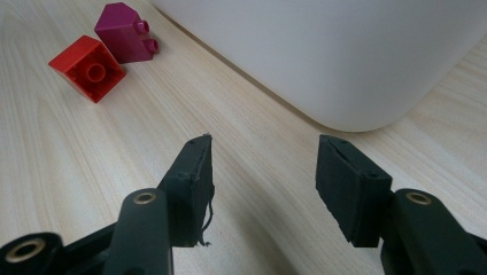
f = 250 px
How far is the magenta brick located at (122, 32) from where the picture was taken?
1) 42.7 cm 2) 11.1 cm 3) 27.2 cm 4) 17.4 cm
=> 4)
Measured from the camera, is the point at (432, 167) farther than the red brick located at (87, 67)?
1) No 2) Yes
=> 1)
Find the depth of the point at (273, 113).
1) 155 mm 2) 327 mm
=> 1)
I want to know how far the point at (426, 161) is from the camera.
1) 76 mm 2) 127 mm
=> 2)
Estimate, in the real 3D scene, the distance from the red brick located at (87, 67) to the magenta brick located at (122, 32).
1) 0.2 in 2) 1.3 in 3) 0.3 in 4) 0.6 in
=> 2)
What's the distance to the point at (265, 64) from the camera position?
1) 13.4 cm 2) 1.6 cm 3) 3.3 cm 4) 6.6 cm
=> 1)
